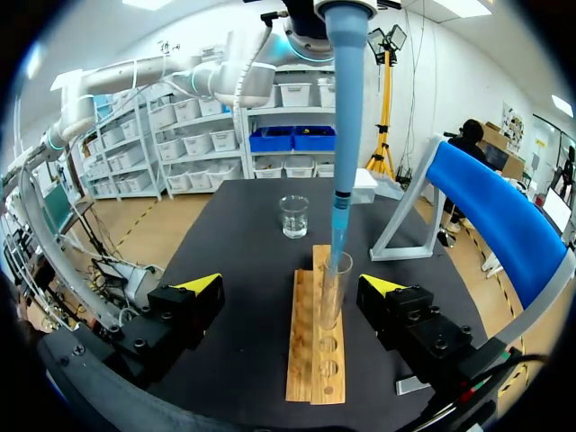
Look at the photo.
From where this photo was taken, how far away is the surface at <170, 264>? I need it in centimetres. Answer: 37.4 cm
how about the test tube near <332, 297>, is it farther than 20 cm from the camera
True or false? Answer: false
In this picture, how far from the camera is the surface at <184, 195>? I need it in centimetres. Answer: 223.5 cm
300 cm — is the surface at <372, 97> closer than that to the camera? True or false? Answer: true
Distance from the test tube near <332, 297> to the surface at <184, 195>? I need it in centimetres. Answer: 256.3 cm
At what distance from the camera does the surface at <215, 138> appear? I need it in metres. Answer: 1.804 m
